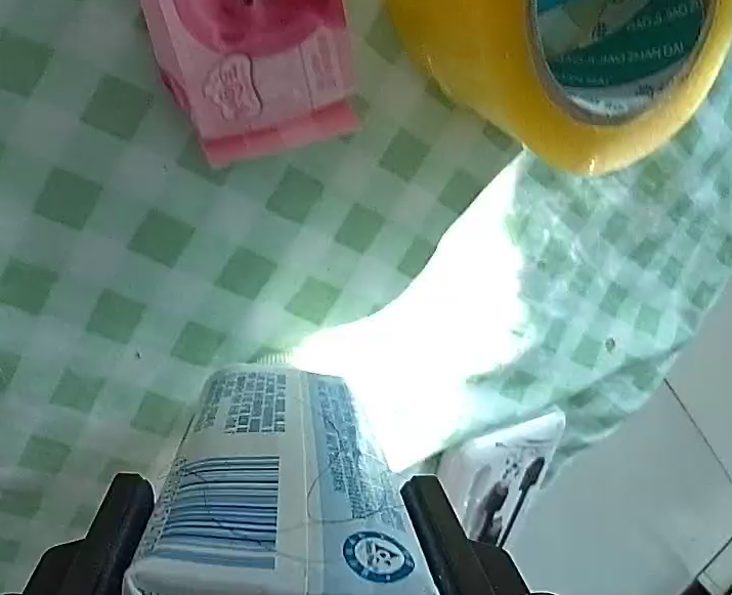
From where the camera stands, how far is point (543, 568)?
0.36m

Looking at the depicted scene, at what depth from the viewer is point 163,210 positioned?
131 mm

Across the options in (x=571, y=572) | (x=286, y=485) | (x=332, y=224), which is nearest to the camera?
(x=286, y=485)

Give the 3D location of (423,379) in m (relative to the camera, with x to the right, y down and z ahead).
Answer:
(0.018, 0.024, 0.189)

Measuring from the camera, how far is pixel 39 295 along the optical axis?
0.413ft

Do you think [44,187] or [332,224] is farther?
[332,224]

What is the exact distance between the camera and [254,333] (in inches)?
6.17

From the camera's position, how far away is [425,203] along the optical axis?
0.533 ft

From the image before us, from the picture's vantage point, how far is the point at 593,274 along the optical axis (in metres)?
0.21

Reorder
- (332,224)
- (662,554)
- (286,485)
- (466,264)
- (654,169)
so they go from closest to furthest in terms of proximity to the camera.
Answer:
(286,485), (332,224), (466,264), (654,169), (662,554)

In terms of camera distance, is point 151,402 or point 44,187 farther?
point 151,402

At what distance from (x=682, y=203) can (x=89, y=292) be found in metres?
0.20

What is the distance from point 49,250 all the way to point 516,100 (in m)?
0.10

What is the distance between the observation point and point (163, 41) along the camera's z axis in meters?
0.11

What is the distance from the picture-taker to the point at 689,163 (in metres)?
0.21

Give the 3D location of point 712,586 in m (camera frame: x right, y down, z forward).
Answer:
(0.536, 0.415, 0.773)

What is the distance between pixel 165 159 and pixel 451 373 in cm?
11.0

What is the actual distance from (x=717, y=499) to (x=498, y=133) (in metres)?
0.49

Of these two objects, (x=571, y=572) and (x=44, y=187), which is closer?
(x=44, y=187)

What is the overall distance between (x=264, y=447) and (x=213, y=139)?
64mm

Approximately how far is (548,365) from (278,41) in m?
0.14

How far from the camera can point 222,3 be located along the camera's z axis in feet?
0.37

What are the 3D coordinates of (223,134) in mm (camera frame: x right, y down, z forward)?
(-29, -34, 127)
